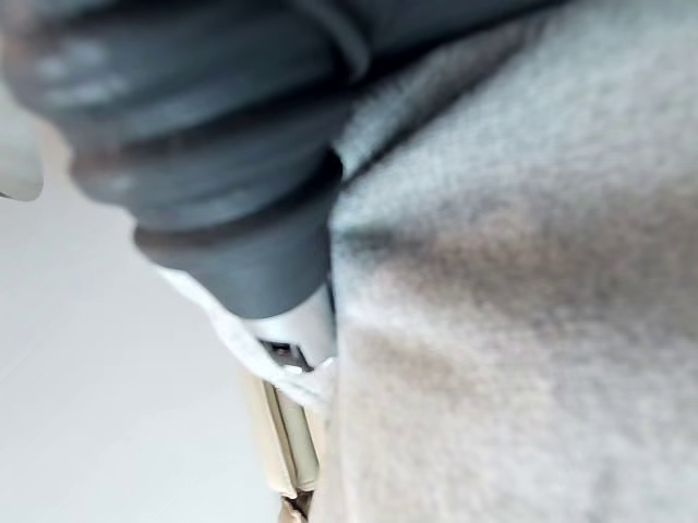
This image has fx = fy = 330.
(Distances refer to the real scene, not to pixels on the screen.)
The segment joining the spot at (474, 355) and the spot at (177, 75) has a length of 0.07 meters.
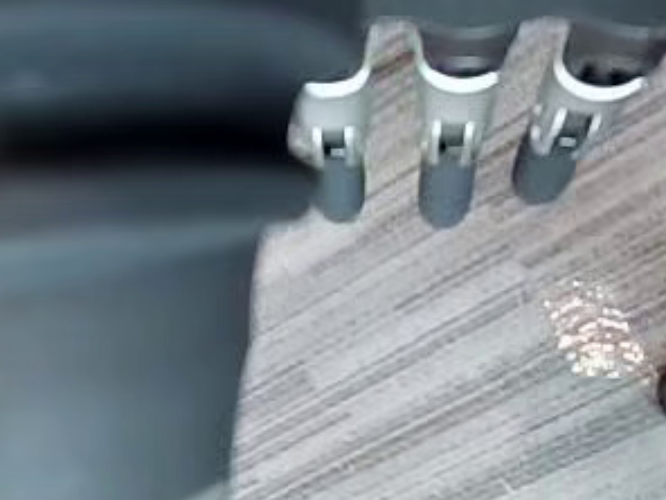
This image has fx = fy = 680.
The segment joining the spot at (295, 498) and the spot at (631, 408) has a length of 0.30 meters.
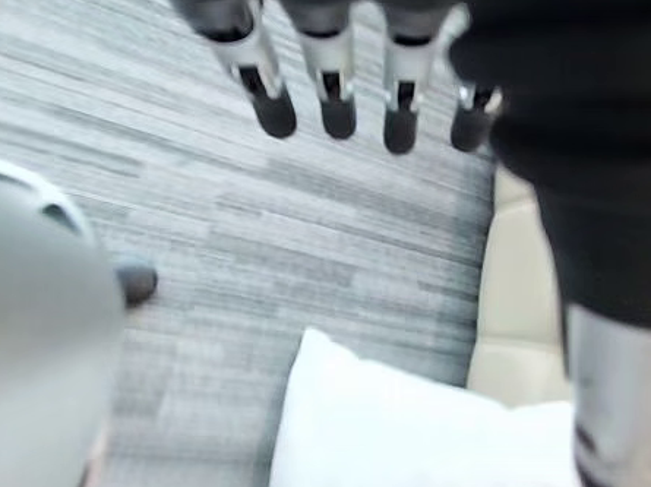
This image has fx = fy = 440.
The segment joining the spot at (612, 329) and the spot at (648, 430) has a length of 0.02 meters.
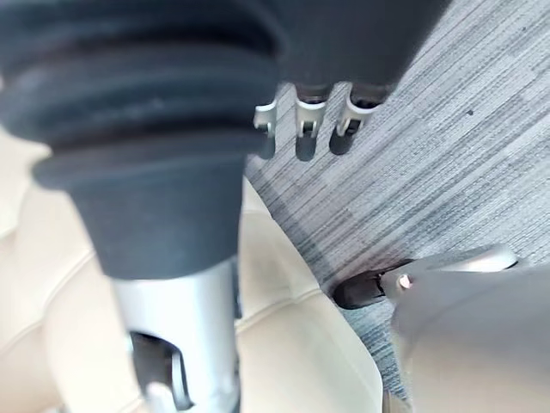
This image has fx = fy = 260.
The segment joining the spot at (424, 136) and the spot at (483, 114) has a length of 0.10 meters.
